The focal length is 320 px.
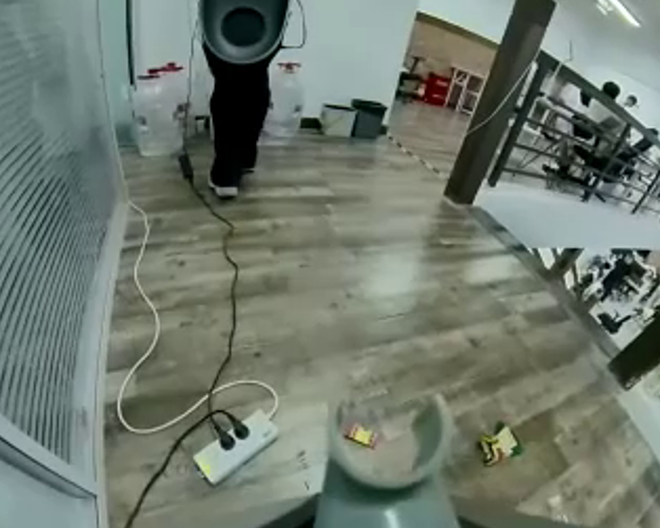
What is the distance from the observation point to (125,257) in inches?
48.65

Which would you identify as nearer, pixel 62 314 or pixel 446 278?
pixel 62 314

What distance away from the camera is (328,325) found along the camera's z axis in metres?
1.086

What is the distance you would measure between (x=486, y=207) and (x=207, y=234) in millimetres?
1897

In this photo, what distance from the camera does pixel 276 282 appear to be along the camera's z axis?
1.221 m

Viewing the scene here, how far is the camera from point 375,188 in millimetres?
2075

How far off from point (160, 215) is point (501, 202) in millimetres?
2244

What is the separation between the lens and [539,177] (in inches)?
93.88

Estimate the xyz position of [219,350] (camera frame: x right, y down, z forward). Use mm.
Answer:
(-348, 258, 943)

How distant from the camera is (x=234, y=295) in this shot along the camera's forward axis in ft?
3.736

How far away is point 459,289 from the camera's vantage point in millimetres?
1368

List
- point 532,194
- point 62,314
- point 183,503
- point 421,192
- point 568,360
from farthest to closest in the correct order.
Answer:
1. point 532,194
2. point 421,192
3. point 568,360
4. point 62,314
5. point 183,503

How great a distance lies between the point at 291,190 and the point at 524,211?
190.0cm

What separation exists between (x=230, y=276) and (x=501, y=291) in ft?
4.024

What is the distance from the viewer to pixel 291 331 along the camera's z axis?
3.412 ft

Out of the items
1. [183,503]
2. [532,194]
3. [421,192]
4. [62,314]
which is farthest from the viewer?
[532,194]

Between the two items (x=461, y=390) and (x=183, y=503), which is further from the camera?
(x=461, y=390)

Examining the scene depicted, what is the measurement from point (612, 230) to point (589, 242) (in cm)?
54.8

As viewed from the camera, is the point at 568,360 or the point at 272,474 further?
the point at 568,360

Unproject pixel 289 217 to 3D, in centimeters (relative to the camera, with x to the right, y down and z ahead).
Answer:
(-20.4, -23.3, 161.7)

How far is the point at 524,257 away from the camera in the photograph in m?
1.731

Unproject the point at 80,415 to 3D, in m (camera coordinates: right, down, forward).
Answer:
(-0.642, 0.345, 0.635)

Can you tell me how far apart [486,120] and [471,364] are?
1534 millimetres
